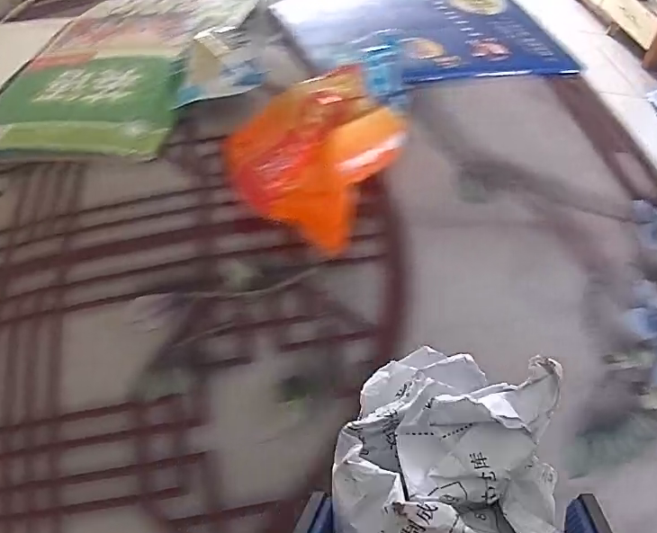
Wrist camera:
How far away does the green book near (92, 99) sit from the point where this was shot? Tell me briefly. Roughly 390 mm from the viewpoint.
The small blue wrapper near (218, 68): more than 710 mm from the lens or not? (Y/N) N
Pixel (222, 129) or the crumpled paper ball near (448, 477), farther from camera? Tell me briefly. Pixel (222, 129) is further away.
